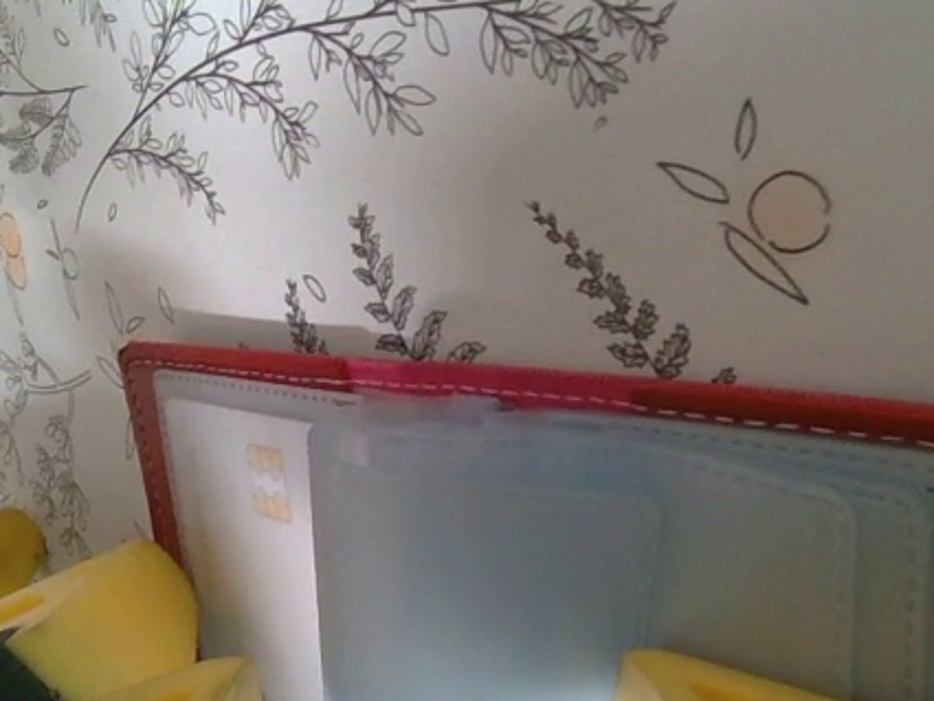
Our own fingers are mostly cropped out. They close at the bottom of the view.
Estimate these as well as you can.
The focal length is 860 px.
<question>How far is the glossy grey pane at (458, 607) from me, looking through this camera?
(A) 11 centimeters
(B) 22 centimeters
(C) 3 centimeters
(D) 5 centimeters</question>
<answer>(A)</answer>
